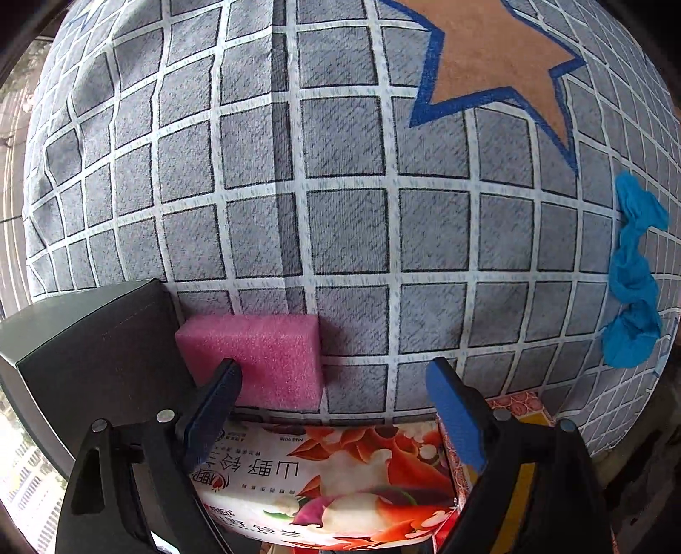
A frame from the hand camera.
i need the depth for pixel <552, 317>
Approximately 12 centimeters.
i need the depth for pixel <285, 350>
Approximately 11 centimeters.
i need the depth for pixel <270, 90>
Approximately 9 centimeters.
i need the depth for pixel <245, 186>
Approximately 11 centimeters.
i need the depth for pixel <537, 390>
Approximately 14 centimeters.
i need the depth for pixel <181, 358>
Approximately 14 centimeters.
